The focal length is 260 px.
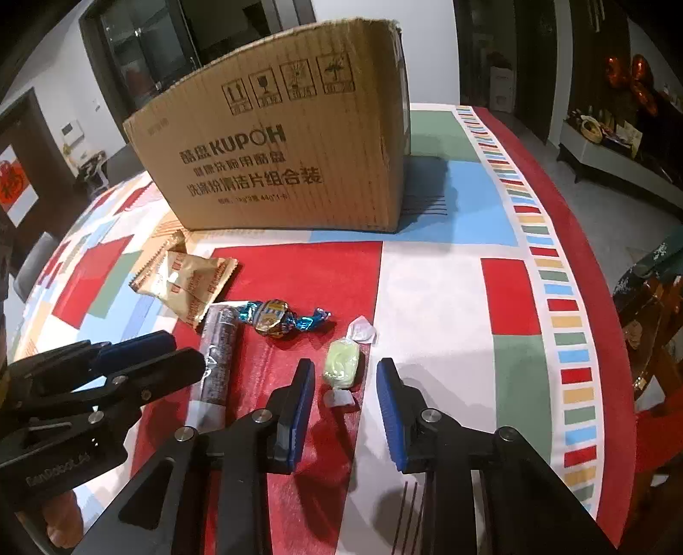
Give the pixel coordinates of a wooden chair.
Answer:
[651,308]

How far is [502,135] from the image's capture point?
29.4cm

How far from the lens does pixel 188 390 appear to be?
0.15 meters

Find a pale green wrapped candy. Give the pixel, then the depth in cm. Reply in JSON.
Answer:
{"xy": [342, 364], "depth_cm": 13.3}

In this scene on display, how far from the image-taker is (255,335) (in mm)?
165

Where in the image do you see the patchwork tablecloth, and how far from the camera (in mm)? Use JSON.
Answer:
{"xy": [449, 299], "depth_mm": 155}

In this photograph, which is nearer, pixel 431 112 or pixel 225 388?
pixel 225 388

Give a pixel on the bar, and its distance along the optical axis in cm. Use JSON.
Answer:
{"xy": [219, 347], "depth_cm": 14.7}

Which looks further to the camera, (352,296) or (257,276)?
(257,276)

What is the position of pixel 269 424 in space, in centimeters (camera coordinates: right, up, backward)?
(-2.2, -4.5, -7.0)

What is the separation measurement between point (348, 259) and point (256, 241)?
9.0 centimetres

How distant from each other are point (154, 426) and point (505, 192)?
1.166ft

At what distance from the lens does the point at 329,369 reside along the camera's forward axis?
133mm

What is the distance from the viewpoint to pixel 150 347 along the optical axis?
123 millimetres

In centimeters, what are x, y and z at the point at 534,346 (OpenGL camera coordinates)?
(11.4, -3.9, -12.2)

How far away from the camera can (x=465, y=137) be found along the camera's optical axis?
300 mm

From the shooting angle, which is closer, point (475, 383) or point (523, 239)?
point (475, 383)

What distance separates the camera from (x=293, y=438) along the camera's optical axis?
0.220 ft

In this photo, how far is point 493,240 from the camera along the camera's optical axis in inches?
7.00

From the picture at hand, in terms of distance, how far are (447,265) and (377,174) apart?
0.08 m

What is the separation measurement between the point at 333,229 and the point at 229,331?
0.373 ft
